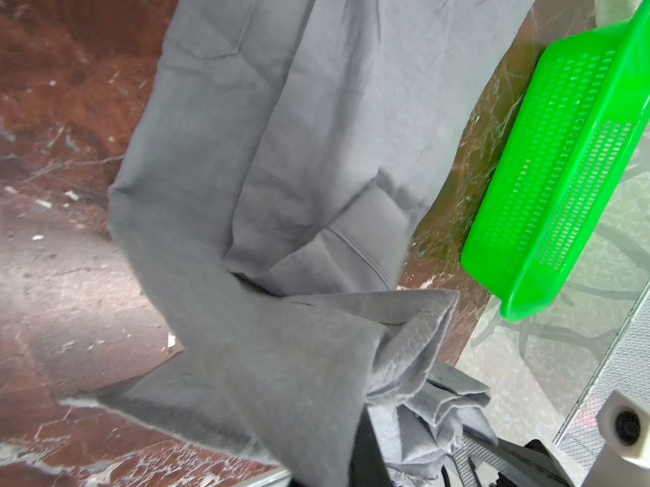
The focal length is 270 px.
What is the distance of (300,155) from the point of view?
193 mm

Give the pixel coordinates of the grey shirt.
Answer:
(293, 401)

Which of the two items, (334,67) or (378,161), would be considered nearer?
(334,67)

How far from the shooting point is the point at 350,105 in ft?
0.626

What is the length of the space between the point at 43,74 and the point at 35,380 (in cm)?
15.8

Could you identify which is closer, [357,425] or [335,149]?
[357,425]

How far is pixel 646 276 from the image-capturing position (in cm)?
44.0

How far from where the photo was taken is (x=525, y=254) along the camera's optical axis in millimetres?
311

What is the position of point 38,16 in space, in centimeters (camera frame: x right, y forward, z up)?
(-12.0, 12.4, 8.9)

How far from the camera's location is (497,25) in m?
0.258

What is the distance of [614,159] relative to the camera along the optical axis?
41.5 centimetres

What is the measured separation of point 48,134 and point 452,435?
26.9 centimetres

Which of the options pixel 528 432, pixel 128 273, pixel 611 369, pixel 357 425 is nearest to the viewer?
pixel 357 425

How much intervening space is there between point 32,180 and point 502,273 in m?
0.428

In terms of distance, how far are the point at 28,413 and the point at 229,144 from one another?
19.4 cm

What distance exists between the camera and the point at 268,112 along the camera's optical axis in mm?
179

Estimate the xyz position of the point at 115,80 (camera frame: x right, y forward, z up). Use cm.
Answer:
(-10.3, 14.3, 7.6)

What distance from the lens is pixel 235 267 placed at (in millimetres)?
190

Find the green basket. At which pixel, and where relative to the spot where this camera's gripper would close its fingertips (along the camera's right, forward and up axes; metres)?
(566,169), offset (0.262, 0.189, 0.127)
